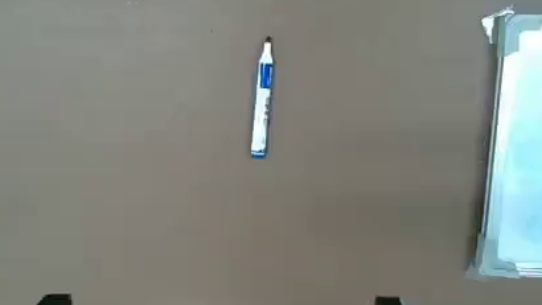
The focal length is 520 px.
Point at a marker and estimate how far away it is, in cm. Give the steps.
Pixel: (259, 98)
Edges: (258, 158), (268, 37)
Size in pixels = √((268 - 258)² + (158 - 37)²) = 121 px
Real size ≈ 13.8 cm
Distance from the camera = focal length × real size / size in pixels = 520 × 13.8 / 121 = 59.3 cm
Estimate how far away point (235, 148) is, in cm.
59.5
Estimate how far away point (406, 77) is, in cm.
57.7
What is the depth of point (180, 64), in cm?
58.7
